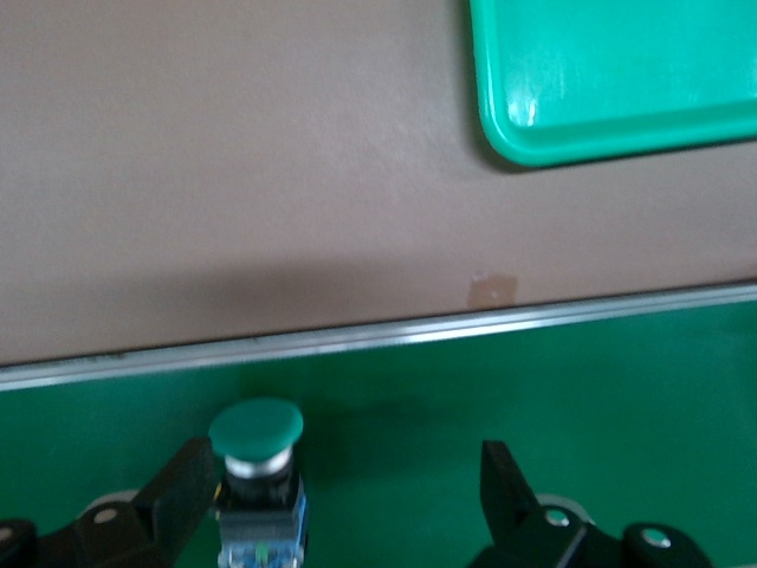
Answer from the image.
To have my jaws aim straight at the green tray at column 584, row 79, which way in my camera view: up or down?
up

I'm aiming for the green tray at column 584, row 79: left or right from here?
right

how much to nudge the hand left or right for the green-capped button
left by 4.3 centimetres

